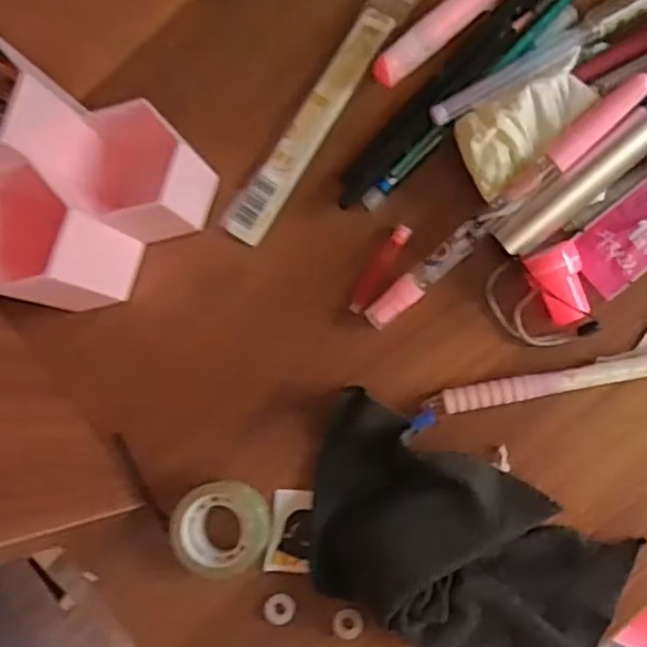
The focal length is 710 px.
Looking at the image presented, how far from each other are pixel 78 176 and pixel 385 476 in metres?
0.21

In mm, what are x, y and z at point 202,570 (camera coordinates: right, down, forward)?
(-60, 123, 358)

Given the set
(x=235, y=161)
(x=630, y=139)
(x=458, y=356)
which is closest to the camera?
(x=630, y=139)

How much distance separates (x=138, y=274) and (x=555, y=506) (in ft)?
0.83

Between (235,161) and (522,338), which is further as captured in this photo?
(235,161)

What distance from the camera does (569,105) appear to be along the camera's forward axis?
342 millimetres

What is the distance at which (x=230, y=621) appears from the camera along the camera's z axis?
1.197ft

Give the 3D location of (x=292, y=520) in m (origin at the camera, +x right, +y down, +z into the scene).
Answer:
(-0.016, 0.102, 0.369)

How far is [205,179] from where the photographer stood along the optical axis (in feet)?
1.27

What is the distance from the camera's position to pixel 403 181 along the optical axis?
14.86 inches

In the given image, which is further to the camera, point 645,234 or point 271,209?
point 271,209

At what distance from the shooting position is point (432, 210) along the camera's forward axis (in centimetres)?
38.2

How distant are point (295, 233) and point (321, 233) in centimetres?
1.5

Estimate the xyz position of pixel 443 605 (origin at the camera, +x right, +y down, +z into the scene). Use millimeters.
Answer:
(55, 129, 321)

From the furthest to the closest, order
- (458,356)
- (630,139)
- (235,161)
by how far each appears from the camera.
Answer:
1. (235,161)
2. (458,356)
3. (630,139)

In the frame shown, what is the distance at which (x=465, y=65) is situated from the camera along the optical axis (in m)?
0.37

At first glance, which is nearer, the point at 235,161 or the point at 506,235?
the point at 506,235

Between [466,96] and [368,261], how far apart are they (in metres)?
0.10

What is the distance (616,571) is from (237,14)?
36.2 cm

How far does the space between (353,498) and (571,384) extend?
12.0cm

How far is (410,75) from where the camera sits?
37.4 cm

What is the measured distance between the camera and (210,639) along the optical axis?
0.37m

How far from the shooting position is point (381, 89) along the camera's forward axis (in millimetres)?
382
